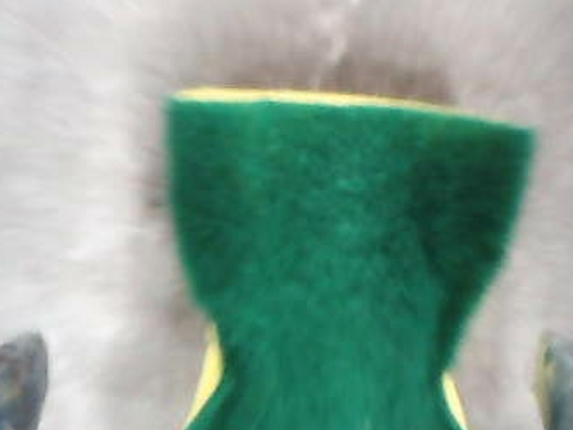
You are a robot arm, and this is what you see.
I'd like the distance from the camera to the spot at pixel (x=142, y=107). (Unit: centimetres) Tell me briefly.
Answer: It's 17.6 centimetres away.
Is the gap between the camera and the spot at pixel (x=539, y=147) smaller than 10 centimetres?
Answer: no
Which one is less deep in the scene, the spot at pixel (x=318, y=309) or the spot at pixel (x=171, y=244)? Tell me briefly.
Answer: Should be the spot at pixel (x=318, y=309).
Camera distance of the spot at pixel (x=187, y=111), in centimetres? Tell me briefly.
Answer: The spot at pixel (x=187, y=111) sits about 14.2 centimetres away.
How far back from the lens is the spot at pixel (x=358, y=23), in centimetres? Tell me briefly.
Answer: The camera is 17.2 centimetres from the spot at pixel (x=358, y=23).
